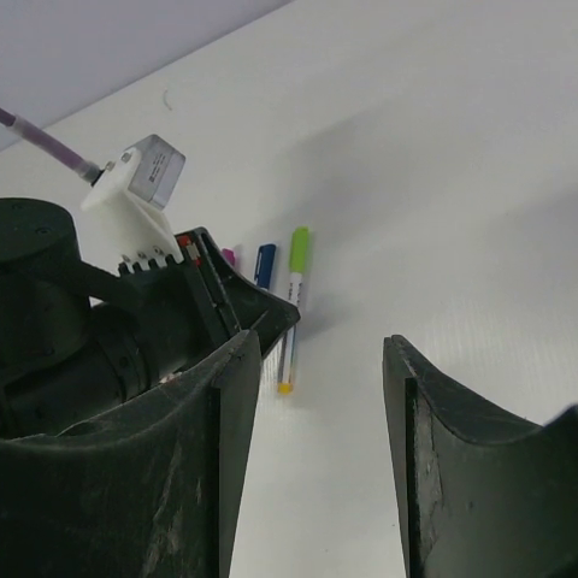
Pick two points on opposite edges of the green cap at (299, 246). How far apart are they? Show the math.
Real size ≈ 4.0 cm
Opposite edges: (296, 271), (302, 227)
Size in the image = √((302 − 296)² + (271 − 227)²) = 44 px
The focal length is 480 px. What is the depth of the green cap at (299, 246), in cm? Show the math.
Distance from the camera = focal length × real size ÷ size in the image = 480 × 4.0 ÷ 44 = 43.6 cm
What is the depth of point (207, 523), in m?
0.091
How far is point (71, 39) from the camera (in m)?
0.529
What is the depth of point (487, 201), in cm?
35.5
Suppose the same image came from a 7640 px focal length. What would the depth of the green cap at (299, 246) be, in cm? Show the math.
Distance from the camera = focal length × real size ÷ size in the image = 7640 × 4.0 ÷ 44 = 694.5 cm
